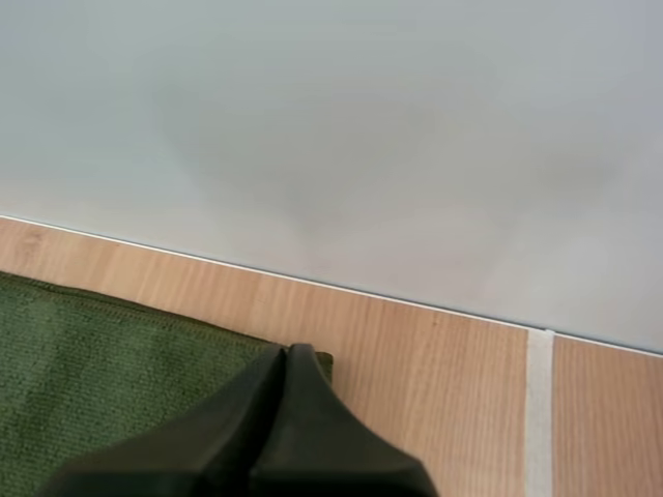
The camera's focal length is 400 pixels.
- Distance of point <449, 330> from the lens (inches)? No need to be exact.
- I'd estimate 8 inches.
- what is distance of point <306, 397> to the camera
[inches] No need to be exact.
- Estimated at 3 inches.
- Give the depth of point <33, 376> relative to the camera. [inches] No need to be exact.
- Approximately 7 inches.
